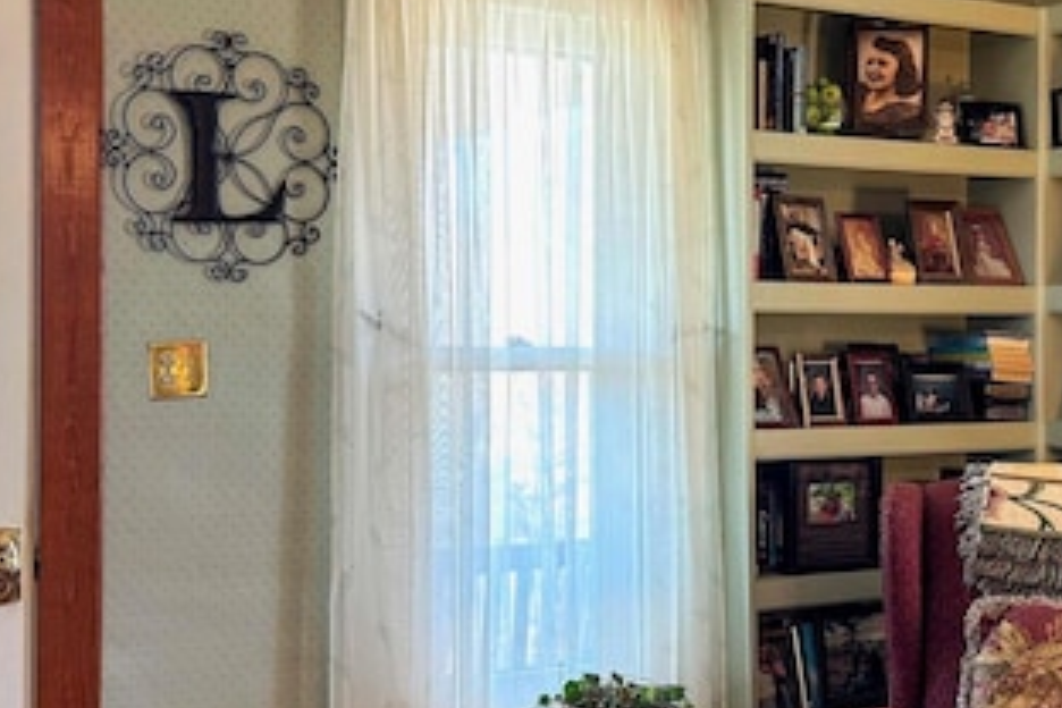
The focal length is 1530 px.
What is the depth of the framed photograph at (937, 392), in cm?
390.9
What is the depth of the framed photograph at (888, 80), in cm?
382.6
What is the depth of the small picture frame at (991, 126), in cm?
392.2
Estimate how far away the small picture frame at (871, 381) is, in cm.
383.0
